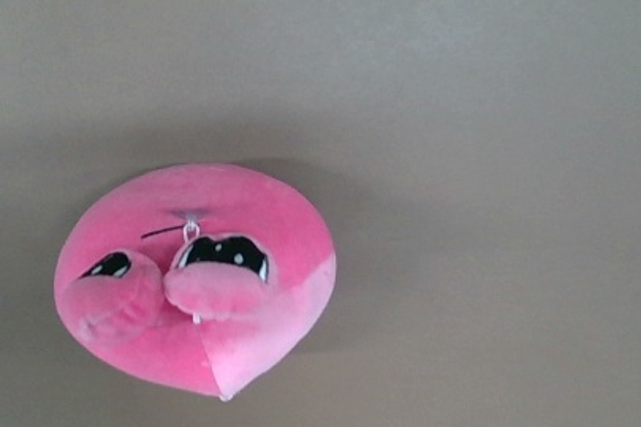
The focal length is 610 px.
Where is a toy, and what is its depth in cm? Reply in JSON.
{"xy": [195, 272], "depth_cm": 31.2}
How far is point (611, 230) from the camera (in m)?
0.498
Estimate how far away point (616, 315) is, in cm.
52.1
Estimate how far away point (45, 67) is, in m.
0.445
